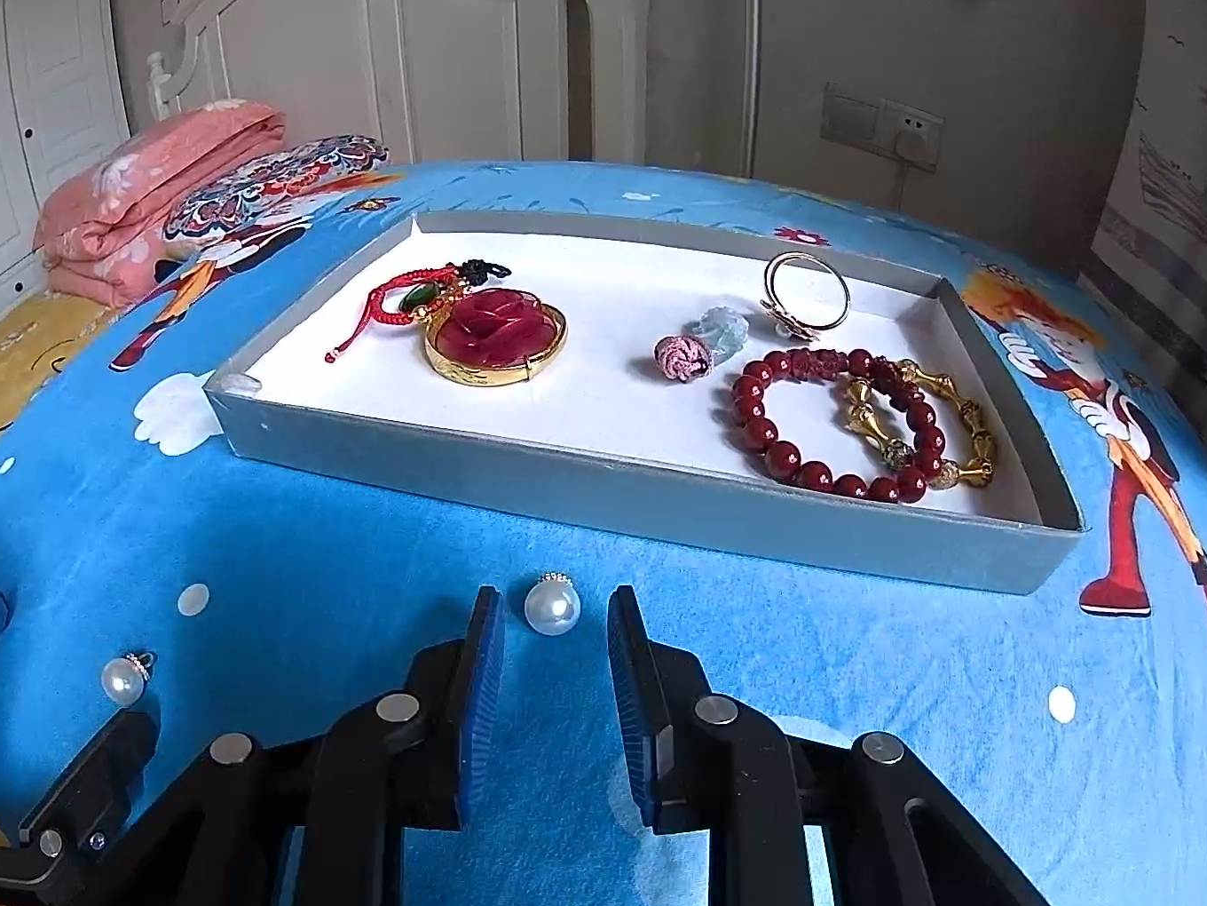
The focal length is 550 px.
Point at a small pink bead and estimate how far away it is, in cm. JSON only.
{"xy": [680, 356], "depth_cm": 18.8}
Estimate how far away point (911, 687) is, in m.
0.114
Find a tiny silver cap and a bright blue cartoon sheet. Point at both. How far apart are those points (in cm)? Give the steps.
Tiny silver cap: at (552, 607), depth ≈ 12.9 cm
Bright blue cartoon sheet: at (860, 655), depth ≈ 12.2 cm
Difference across the image ≈ 8.3 cm
Depth difference = 12.9 - 12.2 = 0.7 cm
Total distance = √(difference across the image² + depth difference²) = √(8.3² + 0.7²) = 8.3 cm
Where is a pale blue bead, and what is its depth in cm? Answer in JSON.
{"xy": [719, 327], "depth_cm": 20.7}
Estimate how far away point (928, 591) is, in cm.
13.3
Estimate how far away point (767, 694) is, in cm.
11.9
